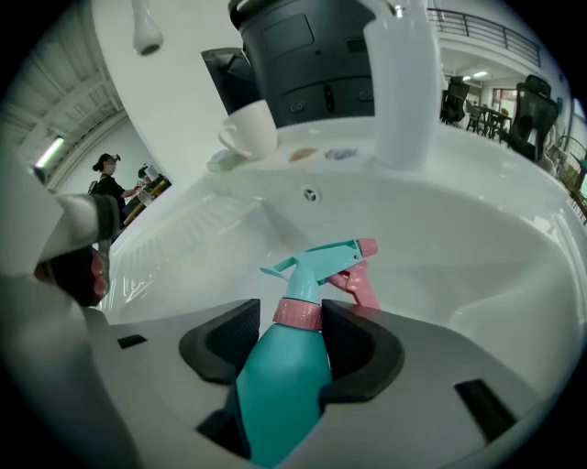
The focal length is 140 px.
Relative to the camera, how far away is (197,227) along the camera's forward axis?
21.8cm

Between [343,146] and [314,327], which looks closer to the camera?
[314,327]

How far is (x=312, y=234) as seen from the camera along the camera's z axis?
0.201 meters

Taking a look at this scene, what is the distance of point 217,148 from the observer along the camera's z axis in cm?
33.9

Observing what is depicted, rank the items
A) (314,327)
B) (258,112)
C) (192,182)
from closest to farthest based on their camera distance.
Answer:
(314,327) → (258,112) → (192,182)

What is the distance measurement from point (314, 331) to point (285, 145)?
9.83 inches

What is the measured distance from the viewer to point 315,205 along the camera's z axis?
0.167m

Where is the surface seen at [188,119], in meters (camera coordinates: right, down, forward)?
(-0.266, -0.292, 0.247)

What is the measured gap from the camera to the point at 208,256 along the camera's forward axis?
0.190 m

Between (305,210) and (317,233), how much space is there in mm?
37

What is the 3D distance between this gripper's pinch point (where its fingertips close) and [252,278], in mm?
129

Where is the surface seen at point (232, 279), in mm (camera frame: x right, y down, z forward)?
(-97, 78, 211)

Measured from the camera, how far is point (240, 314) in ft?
0.233

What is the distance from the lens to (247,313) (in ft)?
0.253

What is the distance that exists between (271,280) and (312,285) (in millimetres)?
138

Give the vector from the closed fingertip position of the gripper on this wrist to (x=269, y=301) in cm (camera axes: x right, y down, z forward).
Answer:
(-2.6, 5.1, 8.6)

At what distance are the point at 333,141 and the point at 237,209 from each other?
0.615 feet

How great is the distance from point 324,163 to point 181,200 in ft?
1.040

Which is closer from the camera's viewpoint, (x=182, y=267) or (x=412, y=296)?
(x=412, y=296)

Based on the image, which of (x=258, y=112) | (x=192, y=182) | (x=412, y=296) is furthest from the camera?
(x=192, y=182)

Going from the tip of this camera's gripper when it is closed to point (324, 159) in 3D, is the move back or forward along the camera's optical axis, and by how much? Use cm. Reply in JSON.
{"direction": "forward", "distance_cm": 3.9}

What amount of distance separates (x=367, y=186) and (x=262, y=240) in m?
0.180

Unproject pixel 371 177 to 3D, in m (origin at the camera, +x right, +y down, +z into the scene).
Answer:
(0.071, -0.049, 0.107)

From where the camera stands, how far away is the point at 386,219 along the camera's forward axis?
0.388 feet

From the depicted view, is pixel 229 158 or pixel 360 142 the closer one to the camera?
pixel 360 142

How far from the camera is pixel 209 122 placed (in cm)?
29.1

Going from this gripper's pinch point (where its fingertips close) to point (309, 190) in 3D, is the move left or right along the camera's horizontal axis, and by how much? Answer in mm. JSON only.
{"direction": "right", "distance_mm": 28}
